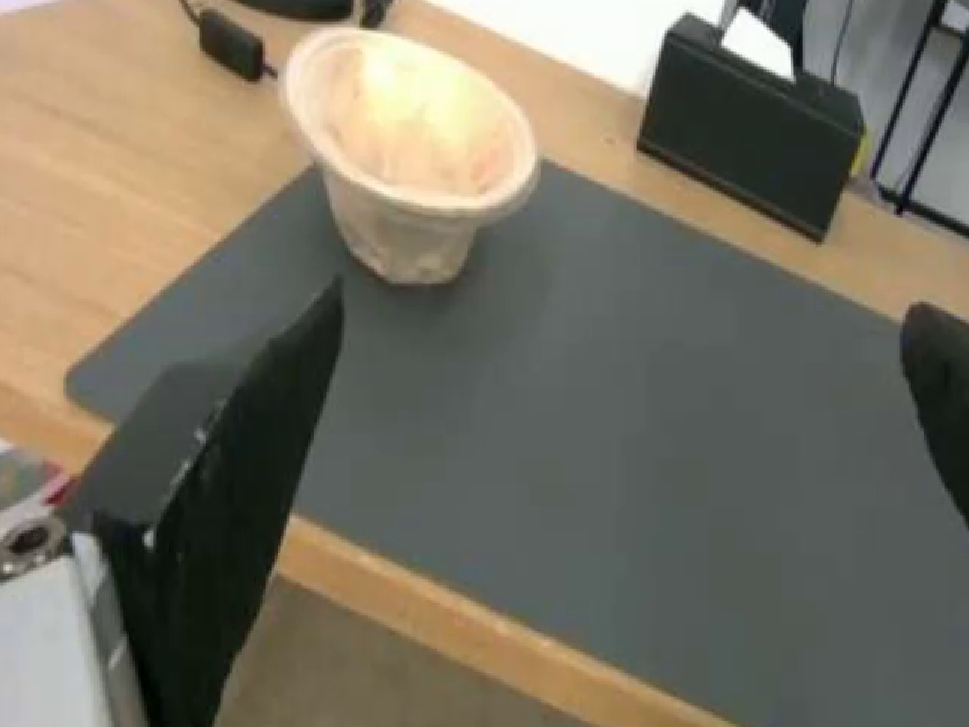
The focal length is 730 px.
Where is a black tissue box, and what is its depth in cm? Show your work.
Location: (772, 141)
Opposite edges: (654, 78), (848, 174)
Size in pixels = sqrt((848 - 654)^2 + (174 - 78)^2) = 216 px
True size: about 18.8 cm
Distance = focal length * true size / size in pixels = 730 * 18.8 / 216 = 63.5 cm
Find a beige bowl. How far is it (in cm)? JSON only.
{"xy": [423, 148], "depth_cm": 48.9}
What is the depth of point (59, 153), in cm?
41.1
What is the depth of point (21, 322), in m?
0.322
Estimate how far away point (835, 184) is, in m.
0.660
